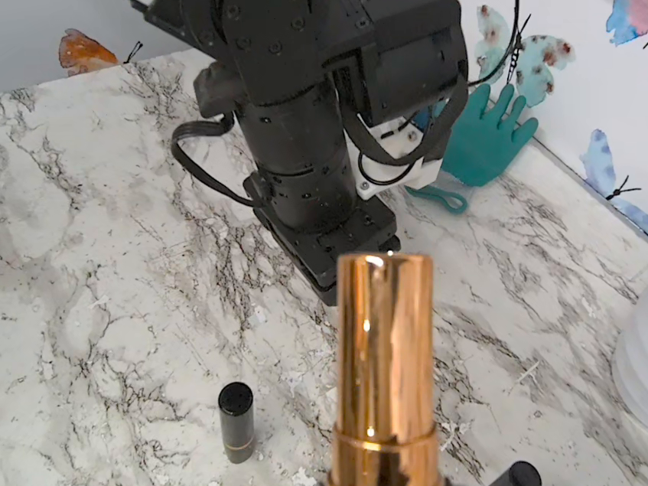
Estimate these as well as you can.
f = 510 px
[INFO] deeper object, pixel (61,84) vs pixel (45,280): pixel (61,84)
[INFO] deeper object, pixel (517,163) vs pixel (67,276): pixel (517,163)
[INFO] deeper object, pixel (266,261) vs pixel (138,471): pixel (266,261)
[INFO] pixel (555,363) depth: 42.8 centimetres
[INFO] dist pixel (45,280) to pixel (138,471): 16.7 centimetres
